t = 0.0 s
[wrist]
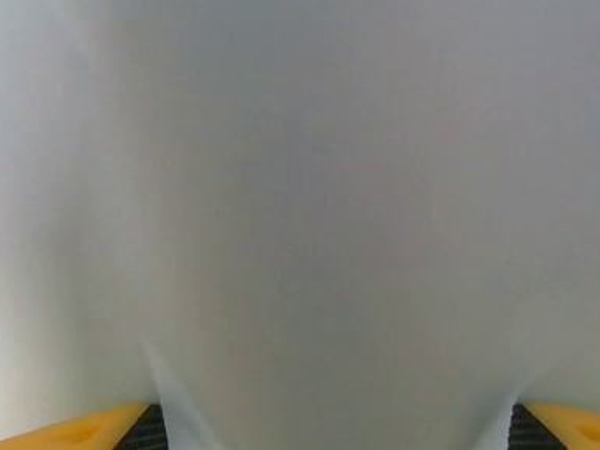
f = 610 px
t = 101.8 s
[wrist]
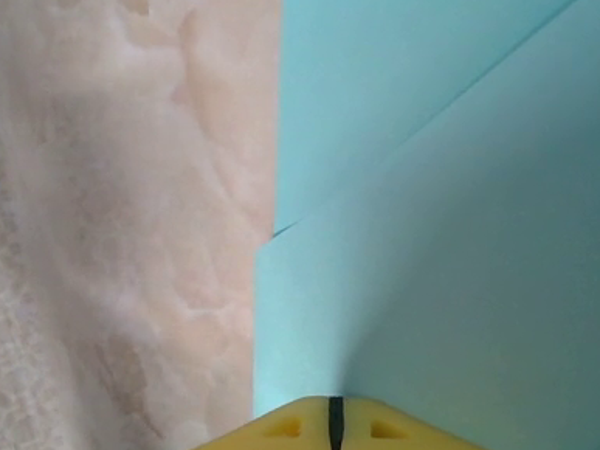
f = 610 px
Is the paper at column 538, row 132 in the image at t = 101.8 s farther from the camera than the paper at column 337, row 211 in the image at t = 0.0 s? No.
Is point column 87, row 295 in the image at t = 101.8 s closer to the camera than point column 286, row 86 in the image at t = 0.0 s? No.
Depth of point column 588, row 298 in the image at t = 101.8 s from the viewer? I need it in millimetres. About 59 mm.
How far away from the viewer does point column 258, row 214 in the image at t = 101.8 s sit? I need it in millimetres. About 104 mm.
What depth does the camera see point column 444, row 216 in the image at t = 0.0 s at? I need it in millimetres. About 81 mm.
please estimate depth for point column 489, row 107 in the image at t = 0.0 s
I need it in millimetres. About 75 mm.
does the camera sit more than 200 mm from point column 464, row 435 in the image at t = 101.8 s No.
